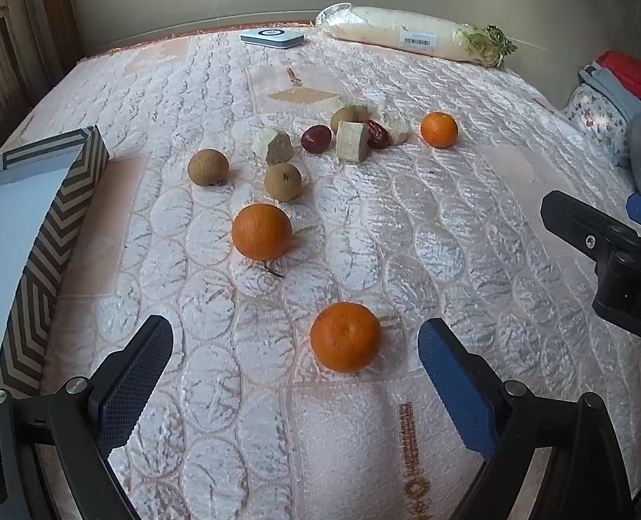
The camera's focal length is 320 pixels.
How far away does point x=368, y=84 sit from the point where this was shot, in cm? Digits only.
32.7
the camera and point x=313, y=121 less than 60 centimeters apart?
yes
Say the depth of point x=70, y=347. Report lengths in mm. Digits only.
132
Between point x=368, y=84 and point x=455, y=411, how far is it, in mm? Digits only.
348
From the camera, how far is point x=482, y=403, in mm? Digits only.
69
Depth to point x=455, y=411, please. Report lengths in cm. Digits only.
8.3
